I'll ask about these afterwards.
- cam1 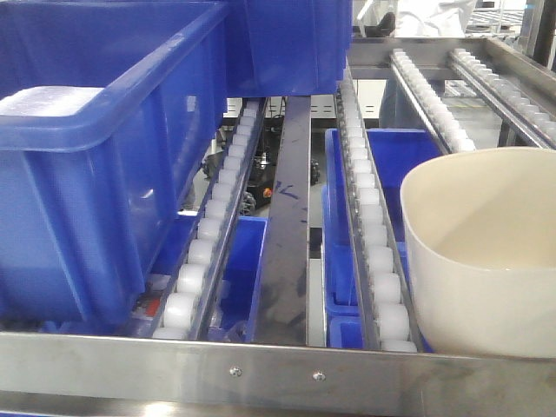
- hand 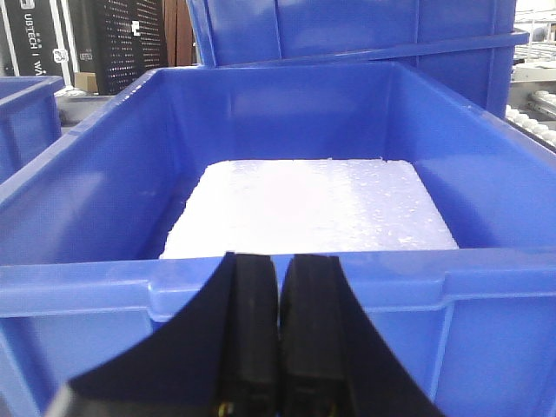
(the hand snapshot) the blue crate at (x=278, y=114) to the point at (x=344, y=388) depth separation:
54.9 centimeters
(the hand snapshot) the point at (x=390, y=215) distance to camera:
39.0 centimeters
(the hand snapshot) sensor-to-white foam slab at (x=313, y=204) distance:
41.6 centimeters
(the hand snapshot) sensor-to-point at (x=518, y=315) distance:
20.5 centimeters
